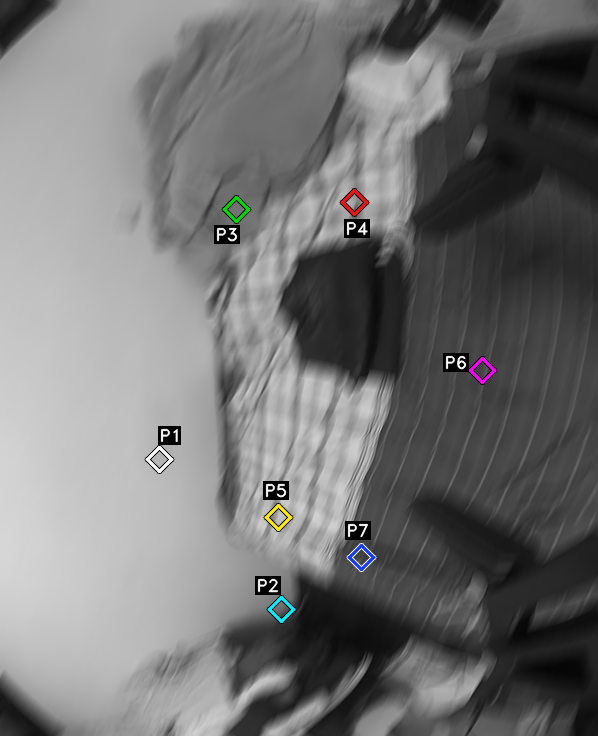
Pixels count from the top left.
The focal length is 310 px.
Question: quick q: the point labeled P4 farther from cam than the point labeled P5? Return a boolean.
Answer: false

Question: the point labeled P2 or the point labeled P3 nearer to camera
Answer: point labeled P3

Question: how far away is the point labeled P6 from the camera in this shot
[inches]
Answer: 21.7

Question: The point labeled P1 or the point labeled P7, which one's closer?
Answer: point labeled P7

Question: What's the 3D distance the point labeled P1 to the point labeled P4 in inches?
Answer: 43.7

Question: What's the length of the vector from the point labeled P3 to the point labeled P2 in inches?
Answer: 83.6

